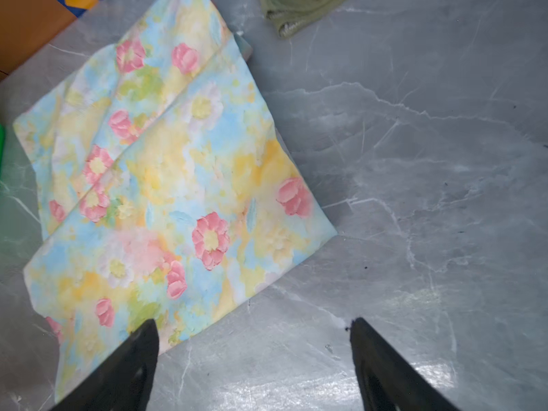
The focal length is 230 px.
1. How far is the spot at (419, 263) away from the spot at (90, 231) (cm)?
34.5 centimetres
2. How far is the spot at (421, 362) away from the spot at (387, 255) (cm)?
7.7 centimetres
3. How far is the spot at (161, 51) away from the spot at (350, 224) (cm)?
29.4 centimetres
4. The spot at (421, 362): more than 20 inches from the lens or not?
no
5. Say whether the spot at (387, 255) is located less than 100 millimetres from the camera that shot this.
no
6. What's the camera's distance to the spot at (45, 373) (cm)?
28.4 centimetres
